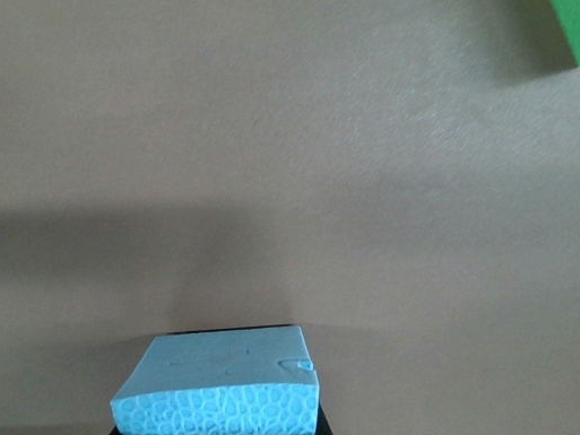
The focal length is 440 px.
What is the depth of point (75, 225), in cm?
17.8
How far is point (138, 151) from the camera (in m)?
0.17
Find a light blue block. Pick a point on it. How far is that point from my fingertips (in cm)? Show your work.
Where the fingertips would meet: at (226, 415), depth ≈ 16.4 cm
Light blue block: at (215, 409), depth ≈ 12.3 cm
Ahead = object depth − fingertip depth = 12.3 − 16.4 = -4.1 cm
Right of the fingertips ≈ 0.0 cm
Down from the fingertips ≈ -1.6 cm
Total distance = √(ahead² + right² + down²) = √((-4.1)² + 0.0² + (-1.6)²) = 4.4 cm
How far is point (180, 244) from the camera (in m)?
0.18
